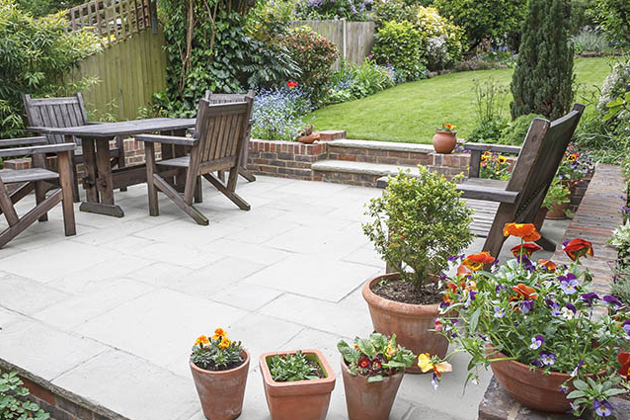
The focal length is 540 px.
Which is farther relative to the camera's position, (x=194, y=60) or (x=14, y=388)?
(x=194, y=60)

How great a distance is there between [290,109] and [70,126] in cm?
295

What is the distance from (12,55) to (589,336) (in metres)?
5.42

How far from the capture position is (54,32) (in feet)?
18.1

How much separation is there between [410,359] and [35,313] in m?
1.86

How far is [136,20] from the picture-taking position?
22.8 ft

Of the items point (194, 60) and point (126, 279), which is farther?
point (194, 60)

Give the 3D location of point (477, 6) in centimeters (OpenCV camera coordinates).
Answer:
(367, -462, 1254)

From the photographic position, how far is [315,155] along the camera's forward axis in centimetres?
612

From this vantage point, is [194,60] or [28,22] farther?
[194,60]

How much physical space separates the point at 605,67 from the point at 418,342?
977cm

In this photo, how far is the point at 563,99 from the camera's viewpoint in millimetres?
5861

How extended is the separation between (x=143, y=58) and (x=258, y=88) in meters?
1.60

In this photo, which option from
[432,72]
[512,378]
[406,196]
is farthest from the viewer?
[432,72]

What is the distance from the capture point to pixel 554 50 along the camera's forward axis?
582 cm

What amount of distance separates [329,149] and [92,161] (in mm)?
2859

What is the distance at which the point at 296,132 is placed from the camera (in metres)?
6.46

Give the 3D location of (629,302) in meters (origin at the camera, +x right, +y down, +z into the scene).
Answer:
(1.05, 0.31, 1.87)

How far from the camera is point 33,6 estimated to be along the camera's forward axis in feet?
55.9

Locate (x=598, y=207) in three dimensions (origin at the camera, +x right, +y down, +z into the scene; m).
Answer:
(1.73, -0.02, 3.41)

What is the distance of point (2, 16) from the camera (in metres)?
5.13

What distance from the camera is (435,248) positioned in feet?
7.12

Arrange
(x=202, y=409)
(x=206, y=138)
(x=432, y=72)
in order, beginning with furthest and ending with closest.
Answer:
(x=432, y=72) → (x=206, y=138) → (x=202, y=409)
